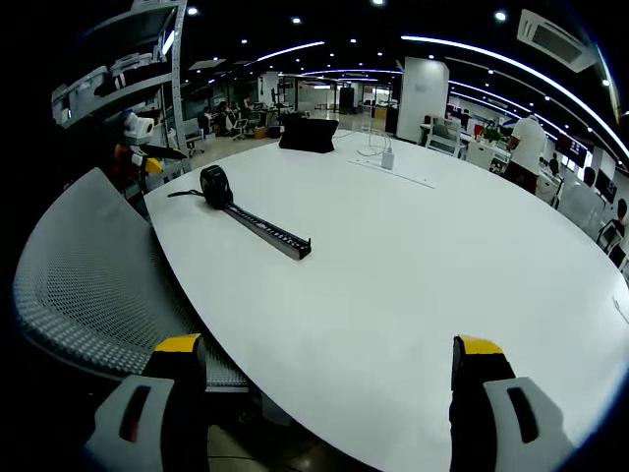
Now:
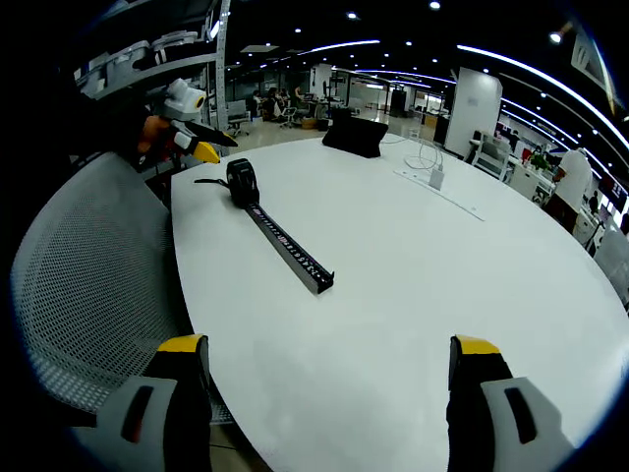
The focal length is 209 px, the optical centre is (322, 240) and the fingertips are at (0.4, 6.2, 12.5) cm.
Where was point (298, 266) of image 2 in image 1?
[278, 242]
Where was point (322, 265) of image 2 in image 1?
[299, 236]
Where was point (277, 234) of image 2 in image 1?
[255, 222]
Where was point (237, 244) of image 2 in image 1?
[221, 237]
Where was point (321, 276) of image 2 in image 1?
[300, 245]
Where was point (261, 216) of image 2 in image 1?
[238, 212]
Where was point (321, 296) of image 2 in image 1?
[302, 261]
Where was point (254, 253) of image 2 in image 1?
[238, 241]
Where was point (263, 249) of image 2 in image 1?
[245, 237]
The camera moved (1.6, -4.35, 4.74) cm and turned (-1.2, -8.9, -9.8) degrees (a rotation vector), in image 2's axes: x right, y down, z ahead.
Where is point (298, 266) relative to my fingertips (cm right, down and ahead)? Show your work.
Match in image 1: (278, 242)
Lens distortion: small
Without the rotation = (278, 242) rotated by (1.2, 8.9, 9.8) degrees = (312, 233)
Parallax in y = 233 - 266 = -33 px
Pixels from centre = 233 - 240 = -7 px
Depth = (focal length * move down - pixels from centre * move ahead) / parallax = (209 * (-4.35) - (-7) * 4.74) / (-33) = (-909.15 - (-33.18)) / (-33) = -875.97 / (-33) = 26.5 cm
Right of the camera = (x - centre x) * depth / focal length = (298 - 322) * 26.5 / 209 = -3.0 cm
Down from the camera = (y - centre y) * depth / focal length = (266 - 240) * 26.5 / 209 = 3.3 cm
From the fingertips = (right, down, depth) - fingertips = (-3.0, 3.3, 26.5) - (0.4, 6.2, 12.5) = (-3.4, -2.9, 14.0) cm
Between the fingers? no
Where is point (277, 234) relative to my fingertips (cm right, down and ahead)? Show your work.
Match in image 1: (255, 222)
Lens distortion: small
Without the rotation = (255, 222) rotated by (1.2, 8.9, 9.8) degrees = (293, 210)
Parallax in y = 210 - 234 = -24 px
Pixels from centre = 210 - 240 = -30 px
Depth = (focal length * move down - pixels from centre * move ahead) / parallax = (209 * (-4.35) - (-30) * 4.74) / (-24) = (-909.15 - (-142.2)) / (-24) = -766.95 / (-24) = 32.0 cm
Right of the camera = (x - centre x) * depth / focal length = (277 - 322) * 32.0 / 209 = -6.9 cm
Down from the camera = (y - centre y) * depth / focal length = (234 - 240) * 32.0 / 209 = -0.9 cm
From the fingertips = (right, down, depth) - fingertips = (-6.9, -0.9, 32.0) - (0.4, 6.2, 12.5) = (-7.3, -7.1, 19.5) cm
Between the fingers? no
